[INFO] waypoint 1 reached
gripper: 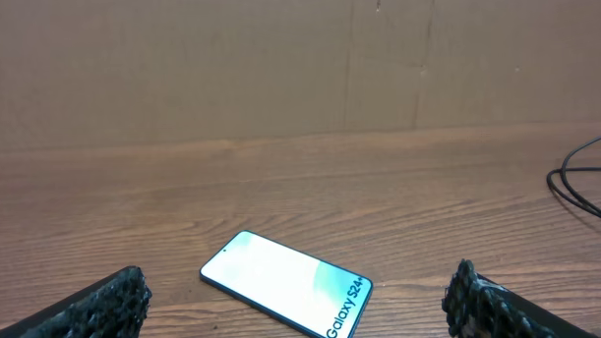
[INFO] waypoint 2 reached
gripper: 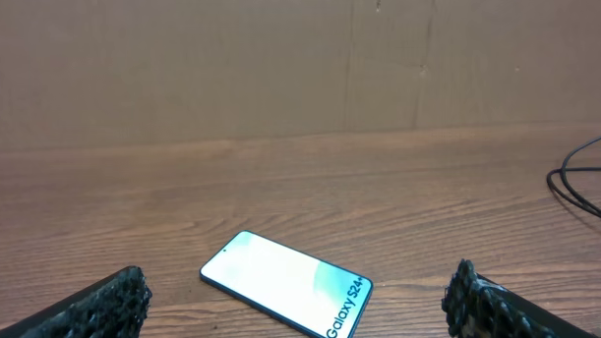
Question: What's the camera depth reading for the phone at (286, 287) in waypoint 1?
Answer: Looking through the camera, the phone at (286, 287) in waypoint 1 is about 0.294 m away.

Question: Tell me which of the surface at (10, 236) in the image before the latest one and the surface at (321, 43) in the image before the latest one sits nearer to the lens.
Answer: Measured from the camera, the closer of the surface at (10, 236) in the image before the latest one and the surface at (321, 43) in the image before the latest one is the surface at (10, 236) in the image before the latest one.

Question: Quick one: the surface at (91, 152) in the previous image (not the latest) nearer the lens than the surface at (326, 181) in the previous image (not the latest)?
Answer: no

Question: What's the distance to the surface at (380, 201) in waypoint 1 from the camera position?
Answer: The depth of the surface at (380, 201) in waypoint 1 is 0.427 m.

